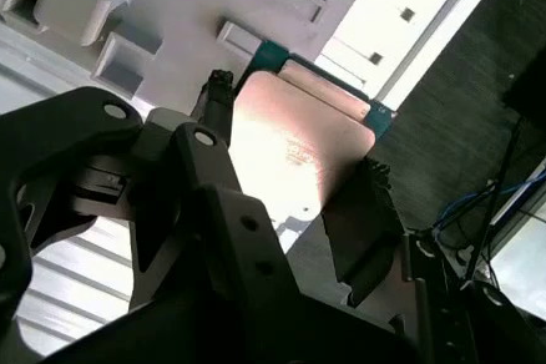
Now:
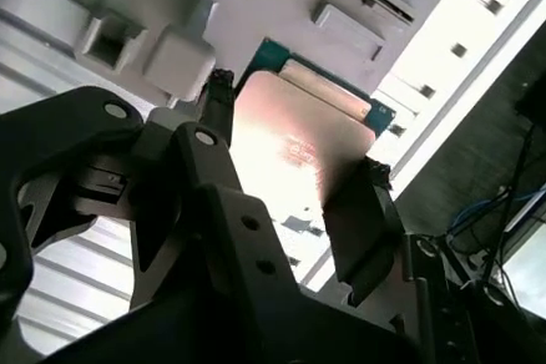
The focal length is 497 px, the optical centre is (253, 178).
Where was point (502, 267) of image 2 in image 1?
[490, 262]
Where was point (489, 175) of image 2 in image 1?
[477, 168]
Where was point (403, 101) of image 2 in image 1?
[350, 68]
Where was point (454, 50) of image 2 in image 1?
[403, 15]
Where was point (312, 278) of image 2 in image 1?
hidden
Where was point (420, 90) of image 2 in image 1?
[369, 57]
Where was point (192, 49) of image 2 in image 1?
out of view
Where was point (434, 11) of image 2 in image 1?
out of view
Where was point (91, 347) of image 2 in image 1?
on the gripper
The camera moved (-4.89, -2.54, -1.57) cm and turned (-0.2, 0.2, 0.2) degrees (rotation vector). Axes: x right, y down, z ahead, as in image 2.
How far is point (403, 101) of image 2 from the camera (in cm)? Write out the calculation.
Match in image 1: (350, 68)
Lens distortion: small
Corrected for the turn = (350, 68) rotated by (0.2, -0.2, -0.2) degrees = (348, 66)
Shift in x = 348 − 403 = -55 px
Pixels from centre = 348 − 253 = 95 px
Depth = (focal length × move right − pixels from centre × move ahead) ÷ shift = (497 × (-4.89) − 95 × (-1.57)) ÷ (-55) = (-2430.33 − (-149.15)) ÷ (-55) = -2281.18 ÷ (-55) = 41.5 cm
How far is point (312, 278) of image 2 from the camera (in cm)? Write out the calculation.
Match in image 1: hidden, so can't triangulate
Estimated depth ≈ 49.3 cm
